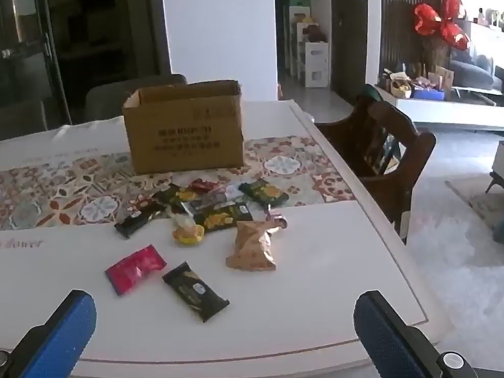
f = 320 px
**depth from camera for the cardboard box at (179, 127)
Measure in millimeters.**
about 589 mm

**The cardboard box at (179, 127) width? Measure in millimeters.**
about 225 mm

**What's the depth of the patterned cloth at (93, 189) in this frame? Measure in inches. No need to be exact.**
about 24 in

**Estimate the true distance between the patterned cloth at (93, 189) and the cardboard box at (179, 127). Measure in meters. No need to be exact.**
about 0.22 m

